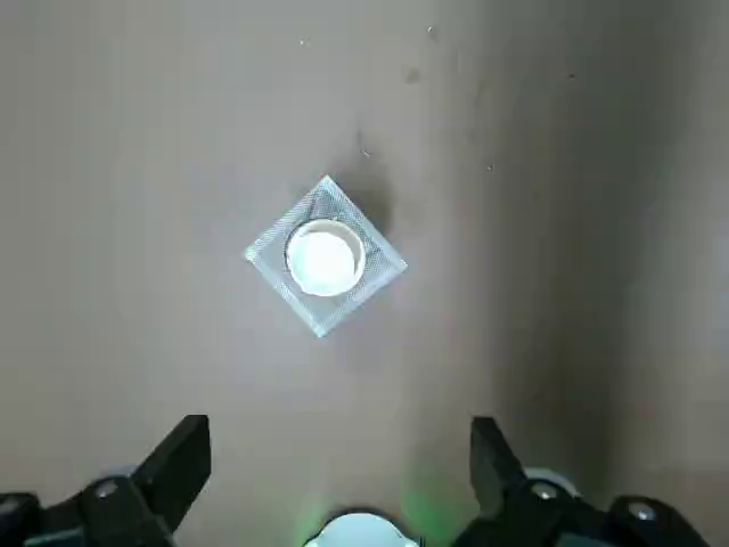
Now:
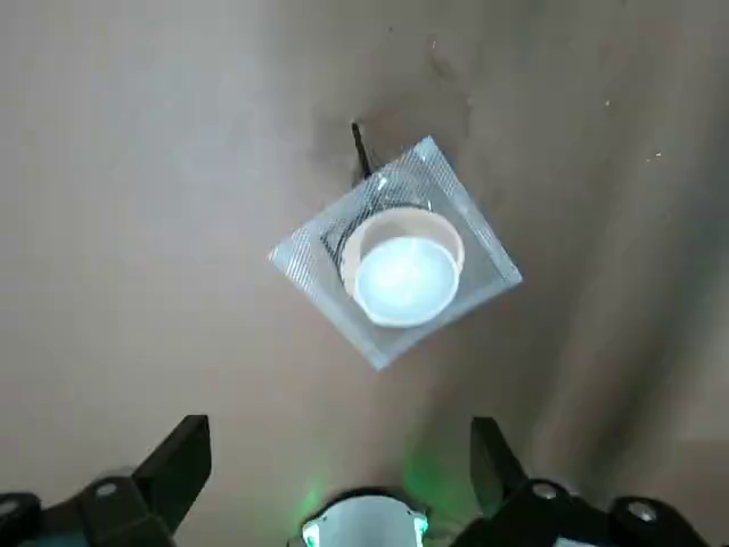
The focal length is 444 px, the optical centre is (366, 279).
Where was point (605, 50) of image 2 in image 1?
[475, 134]
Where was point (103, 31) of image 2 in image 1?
[176, 150]
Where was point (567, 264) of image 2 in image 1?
[491, 287]
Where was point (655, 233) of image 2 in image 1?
[558, 259]
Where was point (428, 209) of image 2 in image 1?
[336, 220]
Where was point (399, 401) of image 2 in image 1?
[376, 412]
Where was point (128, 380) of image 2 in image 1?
[172, 383]
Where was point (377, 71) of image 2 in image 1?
[329, 159]
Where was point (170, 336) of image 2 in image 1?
[202, 347]
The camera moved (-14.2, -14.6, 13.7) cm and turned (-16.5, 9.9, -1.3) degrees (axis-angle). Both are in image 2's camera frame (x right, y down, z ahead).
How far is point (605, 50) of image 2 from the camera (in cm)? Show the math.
Same point in image 1: (475, 134)
Lens distortion: small
Without the rotation = (475, 134) rotated by (16.5, -9.9, 1.3) degrees = (411, -18)
Shift in x = 411 - 605 = -194 px
Pixels from centre = 411 - 366 = 45 px
Depth = (focal length × move right - pixels from centre × move ahead) / shift = (444 × (-14.2) - 45 × 13.7) / (-194) = (-6304.8 - 616.5) / (-194) = -6921.3 / (-194) = 35.7 cm
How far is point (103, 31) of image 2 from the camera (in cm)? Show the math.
Same point in image 1: (176, 150)
Lens distortion: small
Without the rotation = (176, 150) rotated by (16.5, -9.9, 1.3) degrees = (43, -37)
Shift in y = -37 - 31 = -68 px
Pixels from centre = -37 - 279 = -316 px
Depth = (focal length × move down - pixels from centre × move ahead) / shift = (444 × (-14.6) - (-316) × 13.7) / (-68) = (-6482.4 - (-4329.2)) / (-68) = -2153.2 / (-68) = 31.7 cm
